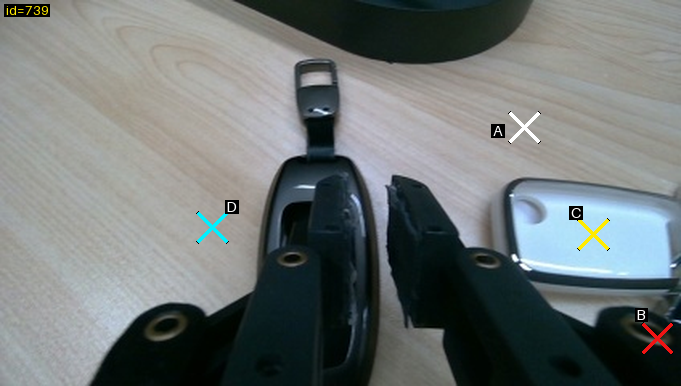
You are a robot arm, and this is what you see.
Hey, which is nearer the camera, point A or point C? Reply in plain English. Of point A and point C, the one in front from the camera's view is point C.
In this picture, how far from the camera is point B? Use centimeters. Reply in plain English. Judging by eye, point B is 5.5cm from the camera.
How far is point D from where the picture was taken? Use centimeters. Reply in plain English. The z-distance from the camera to point D is 14.1cm.
